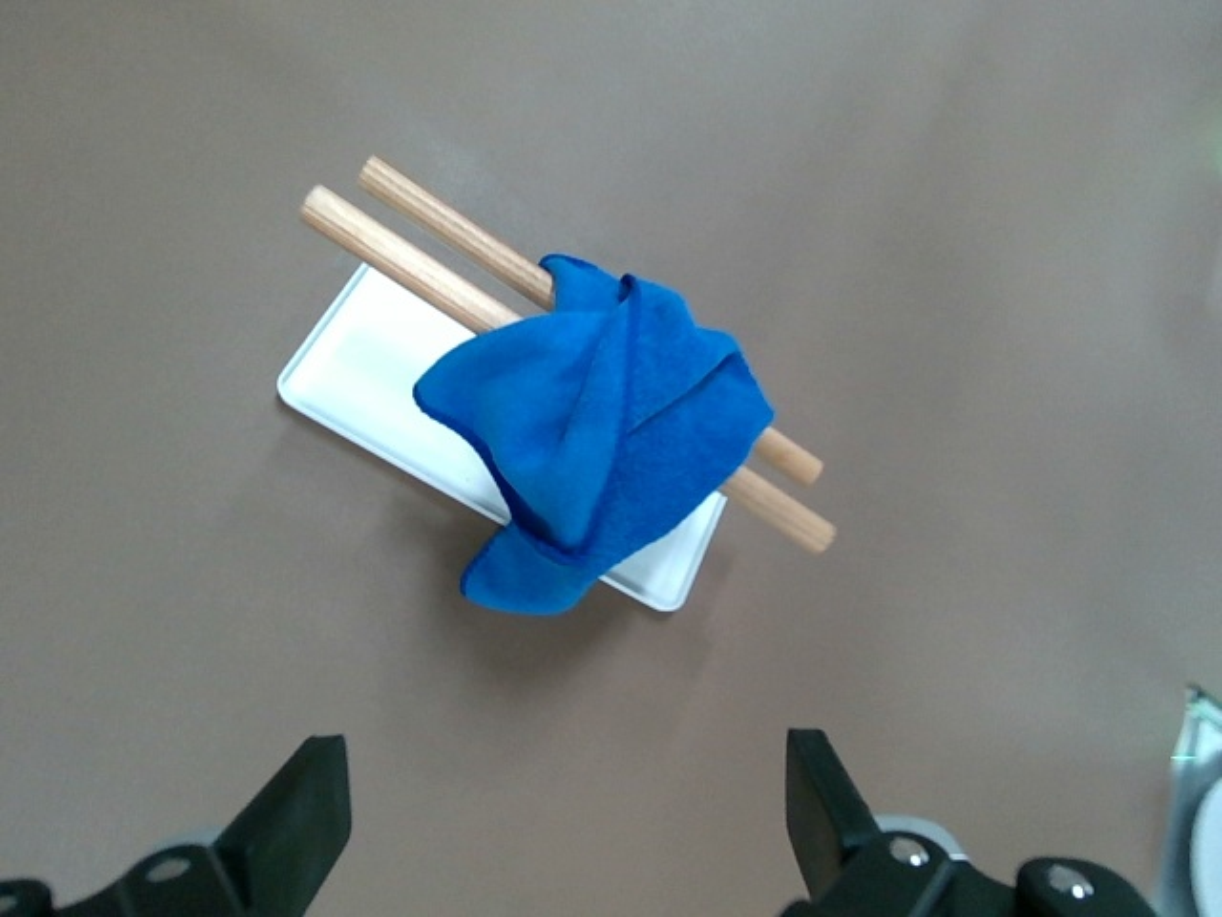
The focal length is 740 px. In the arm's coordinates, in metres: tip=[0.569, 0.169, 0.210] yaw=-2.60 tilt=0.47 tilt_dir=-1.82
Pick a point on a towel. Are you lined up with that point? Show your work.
Towel: at (608, 411)
Where the gripper would land: (449, 695)
Gap right in the picture ≈ 0.032 m
Gap up in the picture ≈ 0.100 m
Picture right, in the arm's axes = (cos(yaw), sin(yaw)) = (cos(-2.60), sin(-2.60)) = (-0.857, -0.516)
Picture up, in the arm's axes = (-sin(yaw), cos(yaw)) = (0.516, -0.857)
Move = gap right * picture right + gap up * picture up = 0.032 * (-0.857, -0.516) + 0.100 * (0.516, -0.857) = (0.024, -0.102) m
Target = tip + move = (0.569, 0.169) + (0.024, -0.102) = (0.593, 0.067) m
Length of the move = sqrt(0.024^2 + (-0.102)^2) = 0.105 m
Lined up (within 0.02 m)? 0.105 >= 0.02, so no
